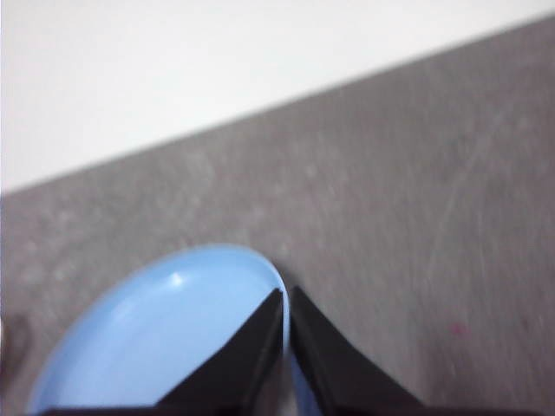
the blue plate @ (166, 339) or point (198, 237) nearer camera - the blue plate @ (166, 339)
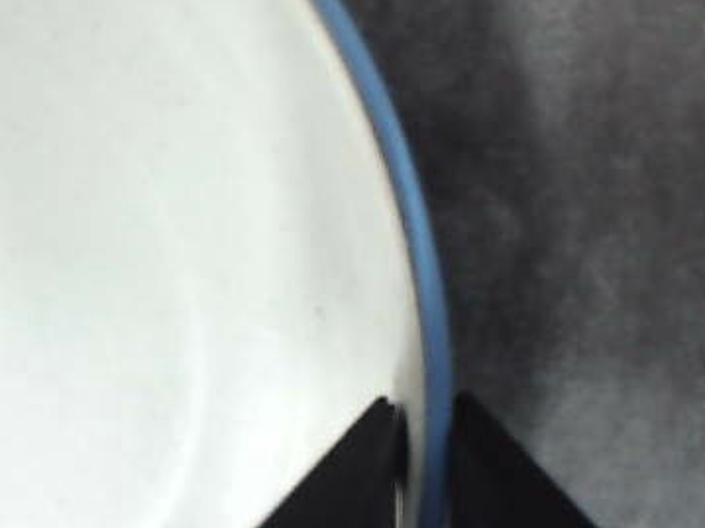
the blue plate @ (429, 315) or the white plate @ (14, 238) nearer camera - the blue plate
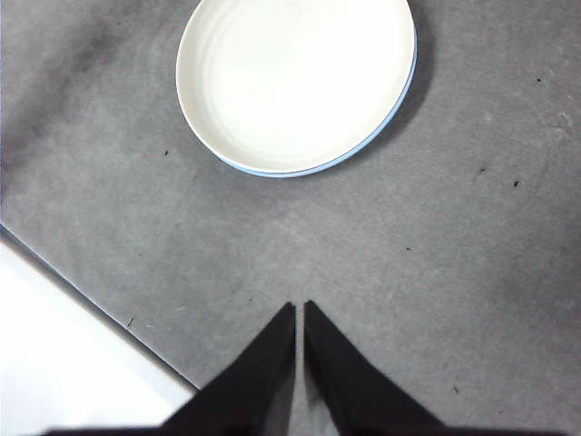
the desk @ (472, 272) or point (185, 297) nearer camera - the desk @ (472, 272)
